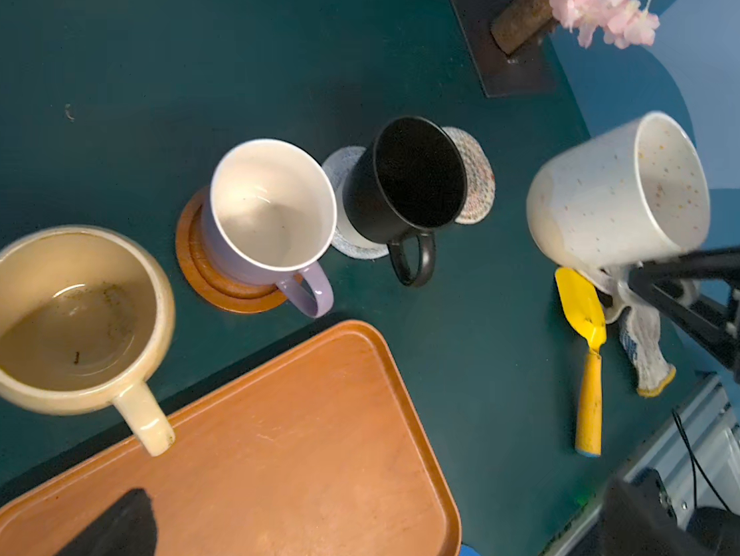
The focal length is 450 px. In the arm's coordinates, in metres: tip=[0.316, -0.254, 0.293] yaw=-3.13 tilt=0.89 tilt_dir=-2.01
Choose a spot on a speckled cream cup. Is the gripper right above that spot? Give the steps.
Speckled cream cup: at (619, 192)
Where the gripper would land: (203, 403)
Offset right in the picture ≈ 0.207 m
Offset up in the picture ≈ 0.119 m
Picture right, in the arm's axes = (cos(yaw), sin(yaw)) = (cos(-3.13), sin(-3.13)) = (-1.000, -0.012)
Picture up, in the arm's axes = (-sin(yaw), cos(yaw)) = (0.012, -1.000)
Move = offset right * picture right + offset up * picture up = 0.207 * (-1.000, -0.012) + 0.119 * (0.012, -1.000) = (-0.206, -0.121) m
Target = tip + move = (0.316, -0.254) + (-0.206, -0.121) = (0.110, -0.375) m
Length of the move = sqrt((-0.206)^2 + (-0.121)^2) = 0.239 m
Lined up (within 0.02 m)? 0.239 >= 0.02, so no
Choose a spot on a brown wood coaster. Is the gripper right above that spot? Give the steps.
Brown wood coaster: at (202, 271)
Where the gripper would land: (203, 403)
Offset right in the picture ≈ -0.011 m
Offset up in the picture ≈ 0.089 m
Picture right, in the arm's axes = (cos(yaw), sin(yaw)) = (cos(-3.13), sin(-3.13)) = (-1.000, -0.012)
Picture up, in the arm's axes = (-sin(yaw), cos(yaw)) = (0.012, -1.000)
Move = offset right * picture right + offset up * picture up = -0.011 * (-1.000, -0.012) + 0.089 * (0.012, -1.000) = (0.012, -0.089) m
Target = tip + move = (0.316, -0.254) + (0.012, -0.089) = (0.328, -0.343) m
Length of the move = sqrt(0.012^2 + (-0.089)^2) = 0.090 m
Lined up (within 0.02 m)? 0.090 >= 0.02, so no
